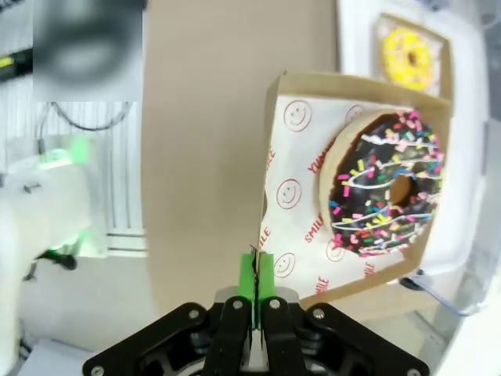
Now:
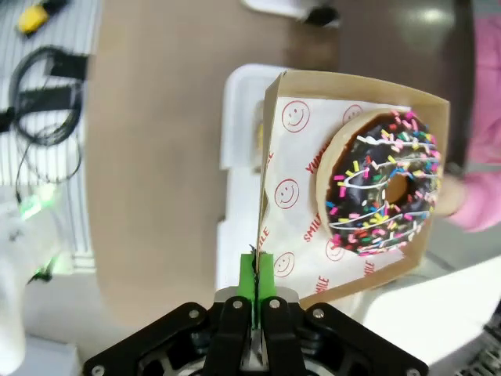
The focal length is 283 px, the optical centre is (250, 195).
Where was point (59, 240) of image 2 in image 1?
[91, 209]
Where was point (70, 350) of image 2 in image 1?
hidden
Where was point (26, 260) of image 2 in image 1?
[39, 221]
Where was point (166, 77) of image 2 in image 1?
out of view
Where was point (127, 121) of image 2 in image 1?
[210, 23]
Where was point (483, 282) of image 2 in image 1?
out of view
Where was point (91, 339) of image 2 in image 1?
hidden
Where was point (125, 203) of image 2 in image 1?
[200, 134]
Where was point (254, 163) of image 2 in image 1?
hidden
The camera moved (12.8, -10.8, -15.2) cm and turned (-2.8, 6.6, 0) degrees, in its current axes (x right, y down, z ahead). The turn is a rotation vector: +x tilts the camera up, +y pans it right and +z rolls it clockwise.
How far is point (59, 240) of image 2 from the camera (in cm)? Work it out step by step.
Match in image 1: (91, 209)
Lens distortion: too large to triangulate
Depth by eye ≈ 58.7 cm
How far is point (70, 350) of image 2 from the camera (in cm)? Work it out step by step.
Match in image 1: hidden, so can't triangulate
Depth by eye ≈ 152.0 cm
